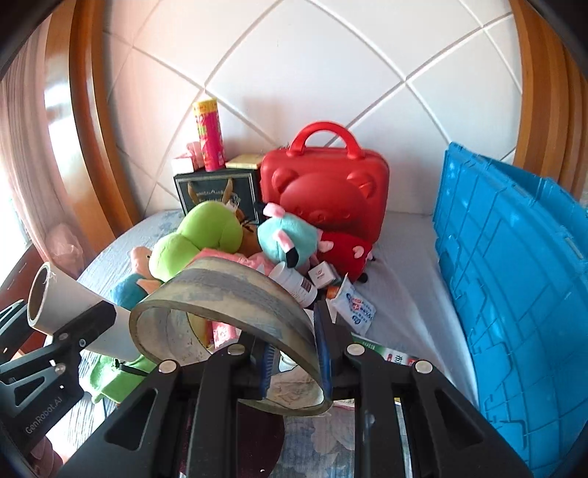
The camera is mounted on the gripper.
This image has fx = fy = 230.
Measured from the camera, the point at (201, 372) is 6.8 cm away.
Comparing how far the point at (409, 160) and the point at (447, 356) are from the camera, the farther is the point at (409, 160).
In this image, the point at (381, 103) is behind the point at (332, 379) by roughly 43.9 cm.
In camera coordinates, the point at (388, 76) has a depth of 44.7 cm.
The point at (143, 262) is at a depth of 43.5 cm.
